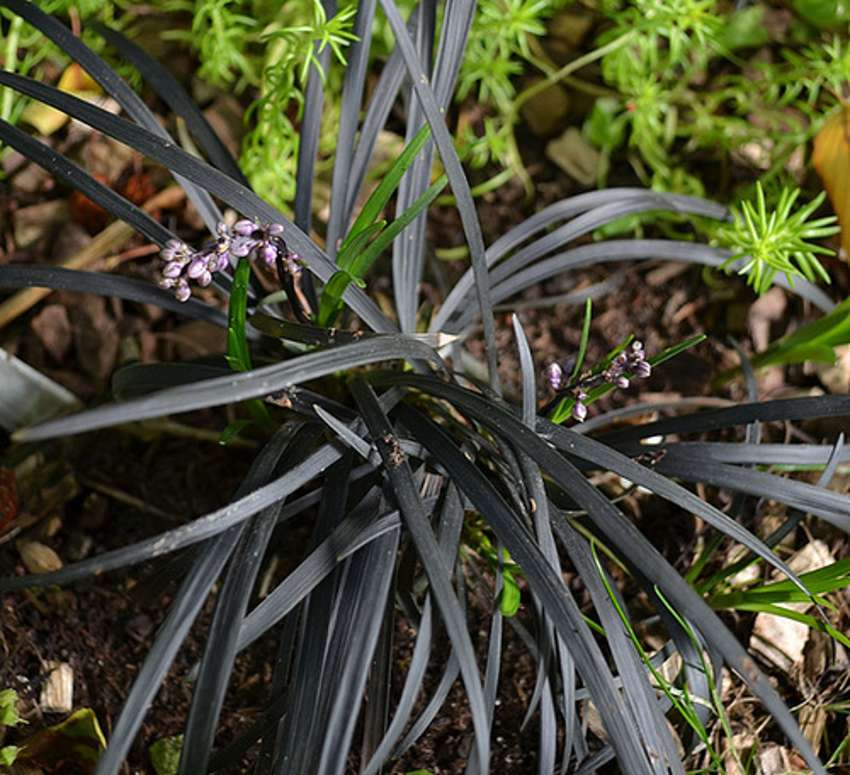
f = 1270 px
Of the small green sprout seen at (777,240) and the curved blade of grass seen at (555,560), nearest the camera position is the curved blade of grass.
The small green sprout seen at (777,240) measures 1.1 inches across.
